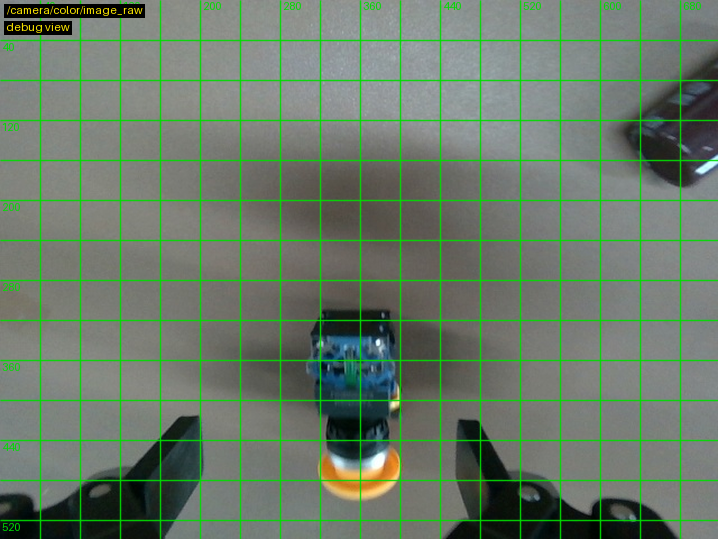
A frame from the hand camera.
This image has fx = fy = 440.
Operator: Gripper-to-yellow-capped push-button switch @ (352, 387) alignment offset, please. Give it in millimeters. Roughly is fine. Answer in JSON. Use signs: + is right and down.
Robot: {"right_mm": 7, "down_mm": -9}
